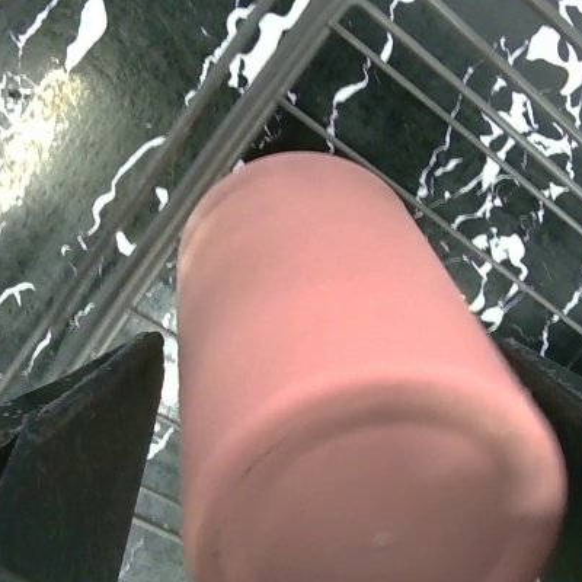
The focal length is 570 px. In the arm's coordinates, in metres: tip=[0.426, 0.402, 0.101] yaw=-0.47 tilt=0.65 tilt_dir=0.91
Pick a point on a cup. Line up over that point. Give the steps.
Cup: pixel (352, 399)
Going straight down, the gripper lands at: (322, 348)
Error right in the image ≈ -0.004 m
Error up in the image ≈ 0.019 m (measured parallel to the ground, though from here the point appears below the landing spot)
Image right, in the arm's axes = (cos(yaw), sin(yaw)) = (cos(-0.47), sin(-0.47)) = (0.892, -0.453)
Image up, in the arm's axes = (-sin(yaw), cos(yaw)) = (0.453, 0.892)
Move = error right * image right + error up * image up = -0.004 * (0.892, -0.453) + 0.019 * (0.453, 0.892) = (0.005, 0.019) m
New position = tip + move = (0.426, 0.402) + (0.005, 0.019) = (0.431, 0.421) m
Length of the move = sqrt(0.005^2 + 0.019^2) = 0.01965 m
Lined up already (within 0.02 m)? 0.01965 < 0.02, so yes
